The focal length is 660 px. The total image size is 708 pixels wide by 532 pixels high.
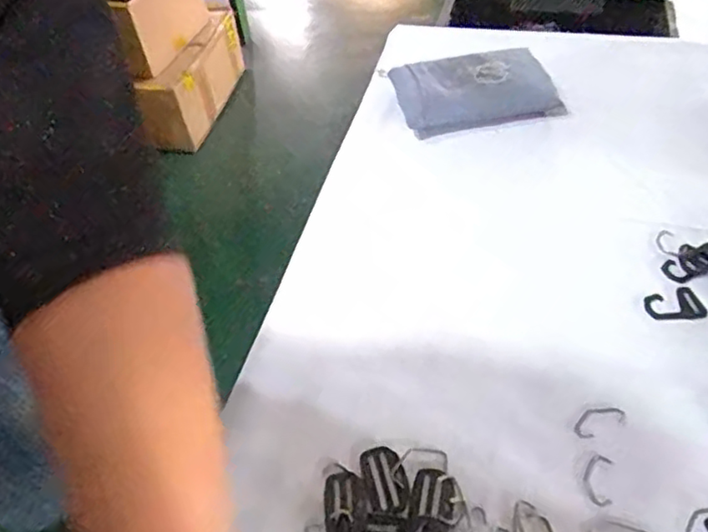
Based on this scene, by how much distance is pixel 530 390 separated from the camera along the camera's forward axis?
479 millimetres

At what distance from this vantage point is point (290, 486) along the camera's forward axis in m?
0.444

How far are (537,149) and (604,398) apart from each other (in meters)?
0.299

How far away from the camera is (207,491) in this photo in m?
0.227

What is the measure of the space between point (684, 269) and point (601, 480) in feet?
0.679

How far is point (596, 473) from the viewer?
0.433 metres

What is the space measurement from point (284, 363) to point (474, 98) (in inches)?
14.10

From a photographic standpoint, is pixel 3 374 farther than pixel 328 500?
No

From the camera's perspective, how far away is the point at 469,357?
50.4cm

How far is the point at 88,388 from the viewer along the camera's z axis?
0.770 ft

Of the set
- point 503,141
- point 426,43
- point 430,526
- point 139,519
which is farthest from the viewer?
point 426,43

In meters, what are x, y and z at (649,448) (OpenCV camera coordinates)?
(0.197, 0.121, 0.442)

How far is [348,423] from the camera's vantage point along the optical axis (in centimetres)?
47.3

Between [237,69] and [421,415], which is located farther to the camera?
[237,69]

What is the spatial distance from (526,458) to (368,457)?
10.6 cm

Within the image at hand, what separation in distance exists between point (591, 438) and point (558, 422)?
2.3 centimetres

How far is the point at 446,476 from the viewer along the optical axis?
0.439 metres

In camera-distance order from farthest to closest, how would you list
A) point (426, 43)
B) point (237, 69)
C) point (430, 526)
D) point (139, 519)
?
1. point (237, 69)
2. point (426, 43)
3. point (430, 526)
4. point (139, 519)

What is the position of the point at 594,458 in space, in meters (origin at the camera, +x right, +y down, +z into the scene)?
(0.159, 0.127, 0.440)

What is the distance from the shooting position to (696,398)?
459mm

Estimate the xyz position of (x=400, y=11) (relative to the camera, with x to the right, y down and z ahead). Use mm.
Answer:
(155, -856, 2160)

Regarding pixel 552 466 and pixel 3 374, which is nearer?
pixel 3 374

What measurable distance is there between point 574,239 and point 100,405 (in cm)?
50.4
